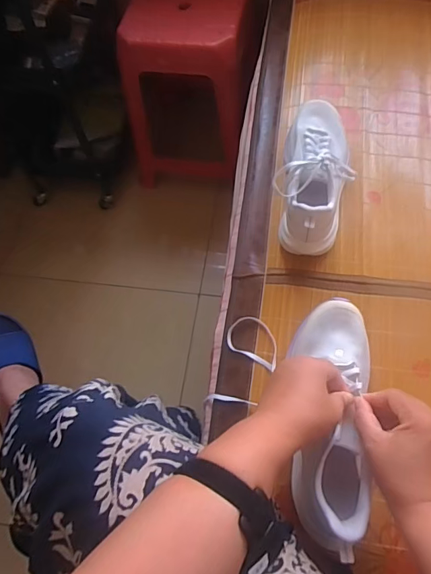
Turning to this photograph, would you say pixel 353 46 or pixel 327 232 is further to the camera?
pixel 353 46

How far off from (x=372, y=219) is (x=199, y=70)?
592mm

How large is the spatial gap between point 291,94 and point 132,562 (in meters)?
0.78

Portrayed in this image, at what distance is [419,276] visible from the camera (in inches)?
24.57

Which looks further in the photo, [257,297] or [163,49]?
[163,49]

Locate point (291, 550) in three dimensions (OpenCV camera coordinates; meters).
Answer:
(0.071, 0.244, 0.405)

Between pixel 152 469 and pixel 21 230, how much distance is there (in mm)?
1151

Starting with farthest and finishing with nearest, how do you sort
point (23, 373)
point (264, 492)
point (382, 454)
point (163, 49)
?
point (163, 49), point (23, 373), point (382, 454), point (264, 492)

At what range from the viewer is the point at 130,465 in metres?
0.38

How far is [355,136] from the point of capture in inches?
28.97

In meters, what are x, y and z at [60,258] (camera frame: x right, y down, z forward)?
(-0.482, -0.089, 1.343)

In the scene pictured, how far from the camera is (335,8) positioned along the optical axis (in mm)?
889

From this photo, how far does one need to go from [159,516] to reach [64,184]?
4.127ft

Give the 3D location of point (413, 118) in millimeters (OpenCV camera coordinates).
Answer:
(358, -304, 761)

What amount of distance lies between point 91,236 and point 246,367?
3.028 feet

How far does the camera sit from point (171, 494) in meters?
0.33

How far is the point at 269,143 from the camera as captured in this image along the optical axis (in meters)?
0.77

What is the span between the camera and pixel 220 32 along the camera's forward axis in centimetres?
97.8

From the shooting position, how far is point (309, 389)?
16.62 inches

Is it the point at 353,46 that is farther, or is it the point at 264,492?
the point at 353,46

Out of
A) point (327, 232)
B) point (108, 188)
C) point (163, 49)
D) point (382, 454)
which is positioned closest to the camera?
point (382, 454)

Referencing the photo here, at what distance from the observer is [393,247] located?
25.39 inches

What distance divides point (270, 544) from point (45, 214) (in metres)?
1.24
